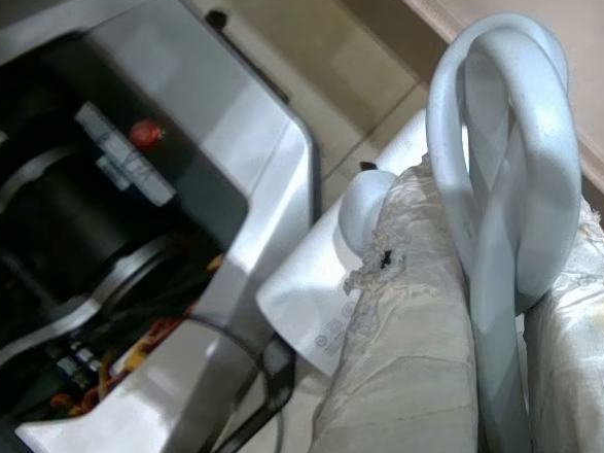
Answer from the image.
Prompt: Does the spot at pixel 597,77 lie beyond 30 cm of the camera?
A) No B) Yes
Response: B

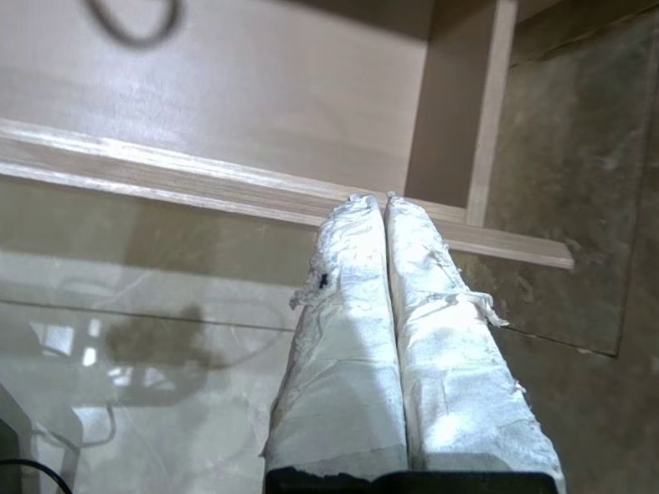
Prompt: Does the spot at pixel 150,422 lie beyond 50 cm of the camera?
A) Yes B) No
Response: A

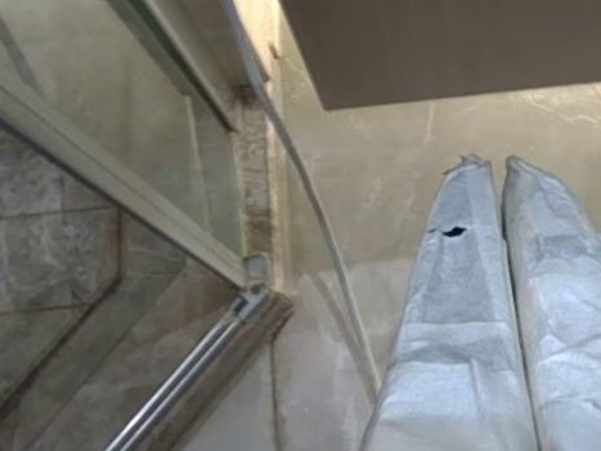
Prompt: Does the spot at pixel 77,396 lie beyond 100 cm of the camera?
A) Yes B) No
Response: B

